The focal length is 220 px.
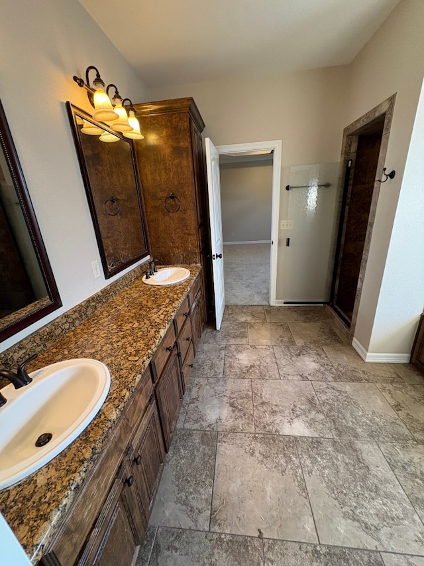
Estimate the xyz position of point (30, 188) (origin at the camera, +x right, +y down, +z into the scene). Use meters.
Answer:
(-0.88, -0.46, 1.09)

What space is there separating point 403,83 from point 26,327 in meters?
2.79

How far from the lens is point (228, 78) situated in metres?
2.43

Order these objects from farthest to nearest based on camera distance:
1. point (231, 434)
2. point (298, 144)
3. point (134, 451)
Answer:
point (298, 144), point (231, 434), point (134, 451)

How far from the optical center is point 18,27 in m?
1.04

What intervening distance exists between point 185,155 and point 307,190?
61.7 inches

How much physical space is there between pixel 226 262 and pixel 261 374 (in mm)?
3672

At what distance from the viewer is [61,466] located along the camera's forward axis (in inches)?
24.0

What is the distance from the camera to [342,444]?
1.43 m

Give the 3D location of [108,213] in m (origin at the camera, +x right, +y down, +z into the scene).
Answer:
(-0.78, -0.52, 1.69)

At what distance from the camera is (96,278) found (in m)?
1.56

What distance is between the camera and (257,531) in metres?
1.09

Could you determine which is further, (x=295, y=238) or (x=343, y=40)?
(x=295, y=238)

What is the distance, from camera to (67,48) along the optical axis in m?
1.33

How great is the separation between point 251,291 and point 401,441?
2542 mm

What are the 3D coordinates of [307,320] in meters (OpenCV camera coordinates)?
(1.20, 0.48, 2.83)

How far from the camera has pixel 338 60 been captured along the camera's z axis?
87.9 inches

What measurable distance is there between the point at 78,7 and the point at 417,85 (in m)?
2.22

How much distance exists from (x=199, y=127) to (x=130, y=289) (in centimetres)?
191

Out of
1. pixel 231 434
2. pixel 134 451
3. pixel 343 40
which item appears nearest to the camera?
pixel 134 451

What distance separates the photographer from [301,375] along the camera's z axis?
198 centimetres

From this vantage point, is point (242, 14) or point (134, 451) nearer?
point (134, 451)

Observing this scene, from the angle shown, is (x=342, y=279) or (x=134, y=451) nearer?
(x=134, y=451)
